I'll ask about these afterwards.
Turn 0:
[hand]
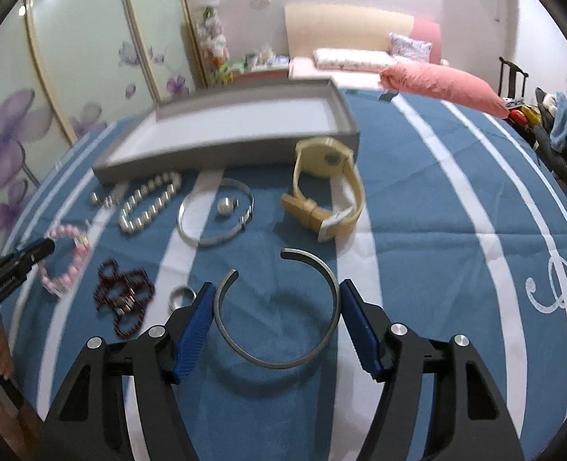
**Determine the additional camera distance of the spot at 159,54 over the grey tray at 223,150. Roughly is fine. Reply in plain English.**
Around 0.93 m, I think.

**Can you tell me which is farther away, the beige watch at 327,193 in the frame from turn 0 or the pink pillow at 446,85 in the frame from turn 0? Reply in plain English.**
Farther: the pink pillow

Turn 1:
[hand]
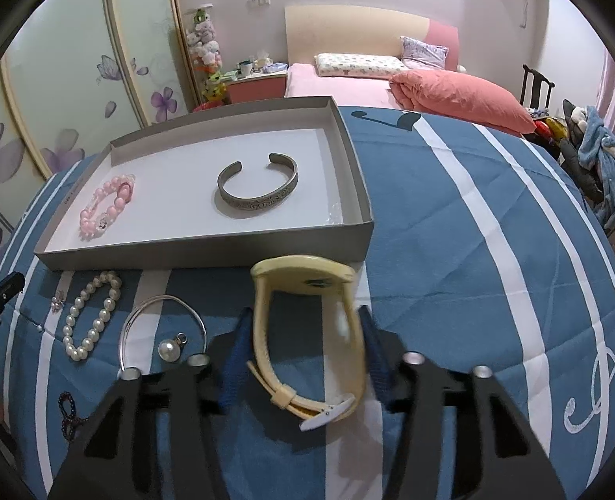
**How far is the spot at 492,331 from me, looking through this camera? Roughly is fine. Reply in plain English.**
0.11 m or so.

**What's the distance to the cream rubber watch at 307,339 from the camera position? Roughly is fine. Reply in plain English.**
Depth: 0.12 m.

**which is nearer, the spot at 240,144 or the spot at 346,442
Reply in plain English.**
Looks like the spot at 346,442.

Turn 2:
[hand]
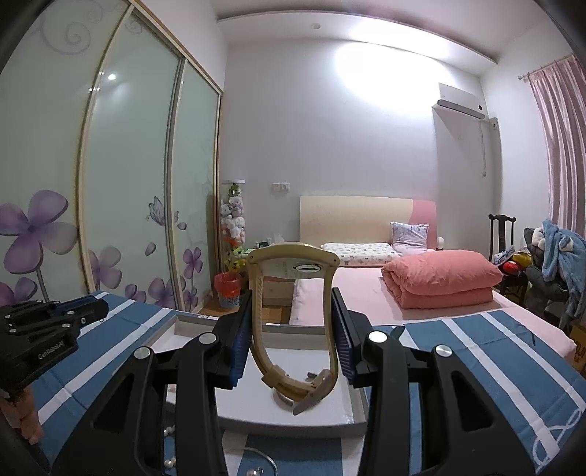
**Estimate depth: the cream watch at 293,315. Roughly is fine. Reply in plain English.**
I'd say 1.11 m.

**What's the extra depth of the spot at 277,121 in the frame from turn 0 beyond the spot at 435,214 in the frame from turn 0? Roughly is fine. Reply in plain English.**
Around 0.11 m, I think.

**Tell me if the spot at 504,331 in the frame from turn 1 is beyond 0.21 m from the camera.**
No.

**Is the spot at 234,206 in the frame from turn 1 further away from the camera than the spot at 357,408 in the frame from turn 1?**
Yes.

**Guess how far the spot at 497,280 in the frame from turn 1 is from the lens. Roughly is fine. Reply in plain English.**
Estimated at 0.13 m.

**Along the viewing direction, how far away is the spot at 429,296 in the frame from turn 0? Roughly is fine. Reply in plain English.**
0.12 m from the camera.

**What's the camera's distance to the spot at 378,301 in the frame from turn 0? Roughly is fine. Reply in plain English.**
0.13 m.

